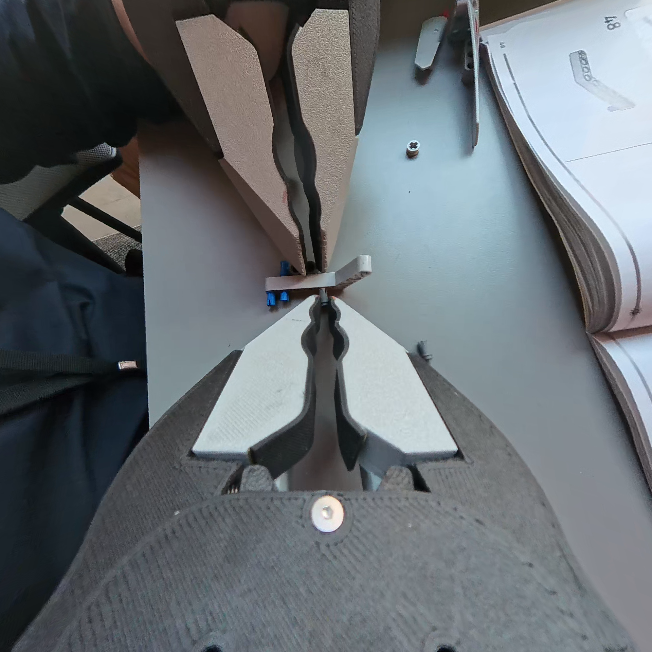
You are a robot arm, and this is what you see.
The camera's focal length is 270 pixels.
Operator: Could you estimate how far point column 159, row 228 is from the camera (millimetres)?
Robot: 190
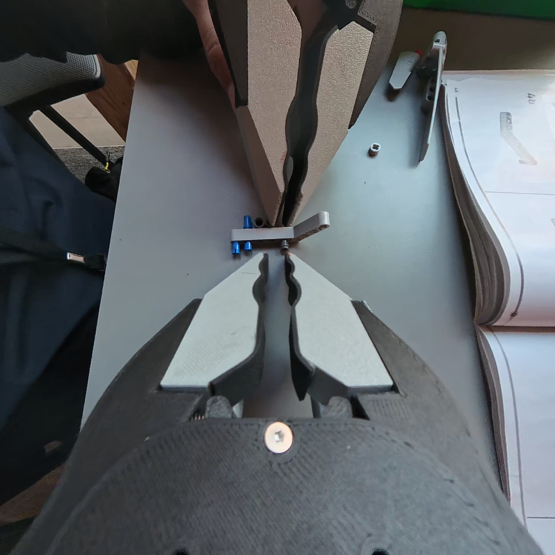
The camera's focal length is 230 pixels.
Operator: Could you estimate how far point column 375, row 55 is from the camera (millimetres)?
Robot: 118
